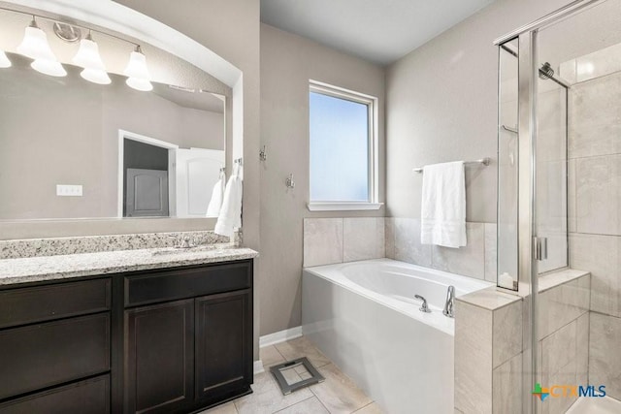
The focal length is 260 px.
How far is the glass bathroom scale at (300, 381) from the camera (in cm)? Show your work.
Endpoints: (269, 367), (324, 378)
True span ~ 39.3 cm
Span in pixels = sqrt((324 - 269)**2 + (378 - 367)**2) = 56 px
Depth = focal length * true span / span in pixels = 260 * 39.3 / 56 = 182.5 cm
